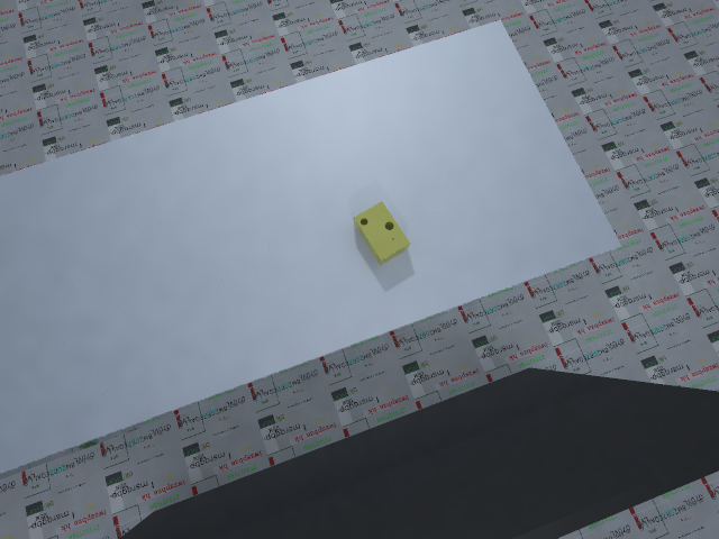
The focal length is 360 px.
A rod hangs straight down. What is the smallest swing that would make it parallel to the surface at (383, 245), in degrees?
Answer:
90°
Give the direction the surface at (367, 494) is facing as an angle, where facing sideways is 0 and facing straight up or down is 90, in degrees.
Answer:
0°
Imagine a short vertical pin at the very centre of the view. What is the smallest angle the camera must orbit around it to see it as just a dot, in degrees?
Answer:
12°
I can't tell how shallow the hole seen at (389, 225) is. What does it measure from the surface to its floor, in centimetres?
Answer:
2.4 cm
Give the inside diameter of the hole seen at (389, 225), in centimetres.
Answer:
1.8 cm
